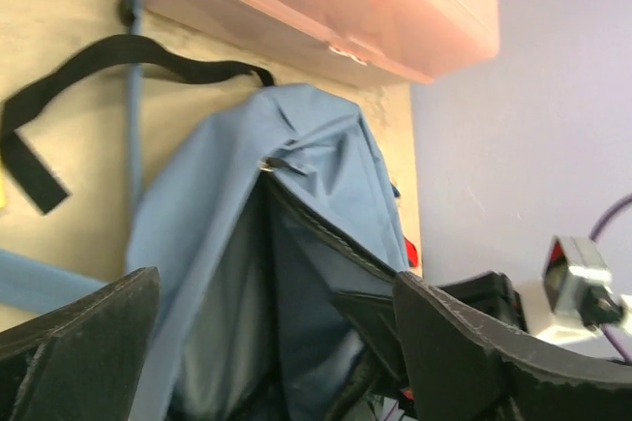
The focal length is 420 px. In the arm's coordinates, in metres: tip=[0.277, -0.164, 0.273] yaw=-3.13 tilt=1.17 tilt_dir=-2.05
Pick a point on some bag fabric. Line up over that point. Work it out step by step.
Bag fabric: pixel (266, 231)
Going straight down, the gripper lands at: (34, 261)
Offset right in the picture: about 0.191 m
Offset up in the picture: about 0.031 m
Picture right, in the arm's axes = (cos(yaw), sin(yaw)) = (cos(-3.13), sin(-3.13)) = (-1.000, -0.012)
Picture up, in the arm's axes = (-sin(yaw), cos(yaw)) = (0.012, -1.000)
Move = offset right * picture right + offset up * picture up = 0.191 * (-1.000, -0.012) + 0.031 * (0.012, -1.000) = (-0.191, -0.033) m
Target = tip + move = (0.277, -0.164) + (-0.191, -0.033) = (0.086, -0.197) m
Distance to move = sqrt((-0.191)^2 + (-0.033)^2) = 0.194 m
Lined up already (within 0.02 m)? 0.194 >= 0.02, so no
